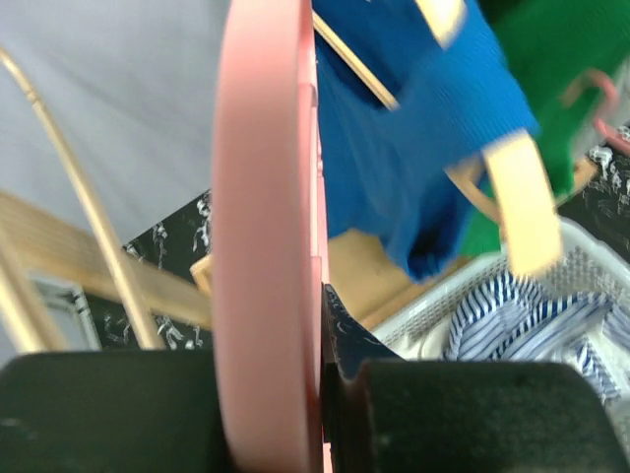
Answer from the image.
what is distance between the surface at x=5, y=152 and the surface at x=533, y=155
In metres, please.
It comes to 0.565 m.
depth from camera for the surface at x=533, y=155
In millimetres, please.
Its depth is about 159 mm.
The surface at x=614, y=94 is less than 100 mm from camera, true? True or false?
False
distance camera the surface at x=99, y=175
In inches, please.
Somewhere near 22.2 in.
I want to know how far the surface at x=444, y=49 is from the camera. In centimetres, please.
Its depth is about 15.0 cm.
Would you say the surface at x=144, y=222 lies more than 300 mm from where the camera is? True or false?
True
